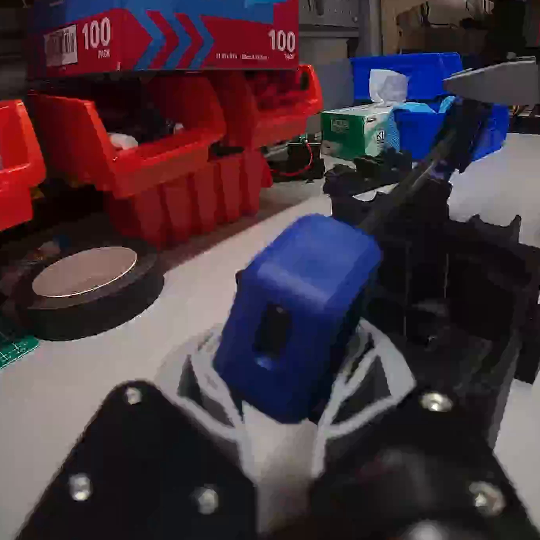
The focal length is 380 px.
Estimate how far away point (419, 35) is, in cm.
113.2
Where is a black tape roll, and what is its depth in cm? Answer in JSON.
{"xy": [81, 293], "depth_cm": 24.8}
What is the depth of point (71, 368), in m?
0.215
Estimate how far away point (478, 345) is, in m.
0.129
